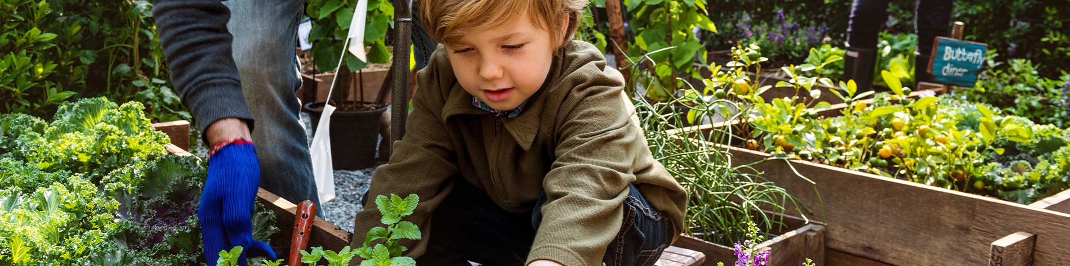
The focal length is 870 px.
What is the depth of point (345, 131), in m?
3.44
